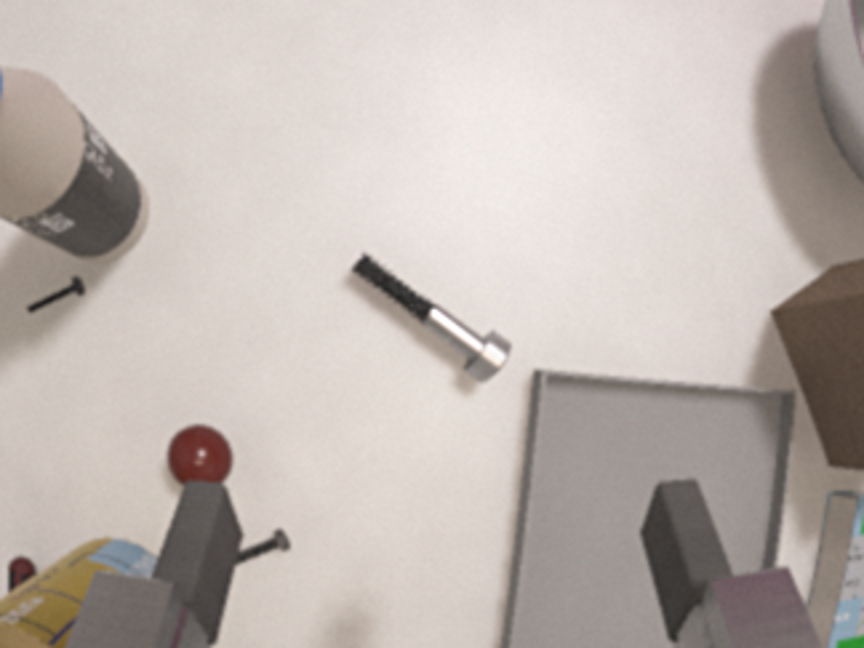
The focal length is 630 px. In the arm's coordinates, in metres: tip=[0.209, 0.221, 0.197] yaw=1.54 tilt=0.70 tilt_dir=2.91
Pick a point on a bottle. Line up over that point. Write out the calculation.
Bottle: at (22, 150)
Where the gripper would land if it went straight down: (377, 435)
Offset right in the picture ≈ -0.119 m
Offset up in the picture ≈ 0.089 m
Picture right, in the arm's axes = (cos(yaw), sin(yaw)) = (cos(1.54), sin(1.54)) = (0.031, 1.000)
Picture up, in the arm's axes = (-sin(yaw), cos(yaw)) = (-1.000, 0.031)
Move = offset right · picture right + offset up · picture up = -0.119 · (0.031, 1.000) + 0.089 · (-1.000, 0.031) = (-0.093, -0.116) m
Target = tip + move = (0.209, 0.221) + (-0.093, -0.116) = (0.116, 0.105) m
Distance to move = √((-0.093)² + (-0.116)²) = 0.149 m
Already lined up (within 0.02 m)? 0.149 ≥ 0.02, so no
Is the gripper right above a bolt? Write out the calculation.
Bolt: at (441, 321)
Where the gripper would land if it went straight down: (377, 435)
Offset right in the picture ≈ 0.026 m
Offset up in the picture ≈ 0.052 m
Picture right, in the arm's axes = (cos(yaw), sin(yaw)) = (cos(1.54), sin(1.54)) = (0.031, 1.000)
Picture up, in the arm's axes = (-sin(yaw), cos(yaw)) = (-1.000, 0.031)
Move = offset right · picture right + offset up · picture up = 0.026 · (0.031, 1.000) + 0.052 · (-1.000, 0.031) = (-0.051, 0.028) m
Target = tip + move = (0.209, 0.221) + (-0.051, 0.028) = (0.158, 0.249) m
Distance to move = √((-0.051)² + 0.028²) = 0.058 m
Lined up (within 0.02 m)? 0.058 ≥ 0.02, so no
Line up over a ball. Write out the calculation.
Ball: at (198, 454)
Where the gripper would land if it went straight down: (377, 435)
Offset right in the picture ≈ -0.075 m
Offset up in the picture ≈ -0.006 m
Picture right, in the arm's axes = (cos(yaw), sin(yaw)) = (cos(1.54), sin(1.54)) = (0.031, 1.000)
Picture up, in the arm's axes = (-sin(yaw), cos(yaw)) = (-1.000, 0.031)
Move = offset right · picture right + offset up · picture up = -0.075 · (0.031, 1.000) + (-0.006) · (-1.000, 0.031) = (0.004, -0.075) m
Target = tip + move = (0.209, 0.221) + (0.004, -0.075) = (0.213, 0.146) m
Distance to move = √(0.004² + (-0.075)²) = 0.075 m
Already lined up (within 0.02 m)? 0.075 ≥ 0.02, so no
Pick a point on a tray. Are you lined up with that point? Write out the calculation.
Tray: at (593, 516)
Where the gripper would land if it went straight down: (377, 435)
Offset right in the picture ≈ 0.103 m
Offset up in the picture ≈ -0.042 m
Picture right, in the arm's axes = (cos(yaw), sin(yaw)) = (cos(1.54), sin(1.54)) = (0.031, 1.000)
Picture up, in the arm's axes = (-sin(yaw), cos(yaw)) = (-1.000, 0.031)
Move = offset right · picture right + offset up · picture up = 0.103 · (0.031, 1.000) + (-0.042) · (-1.000, 0.031) = (0.045, 0.102) m
Target = tip + move = (0.209, 0.221) + (0.045, 0.102) = (0.254, 0.323) m
Distance to move = √(0.045² + 0.102²) = 0.111 m
Lined up (within 0.02 m)? 0.111 ≥ 0.02, so no
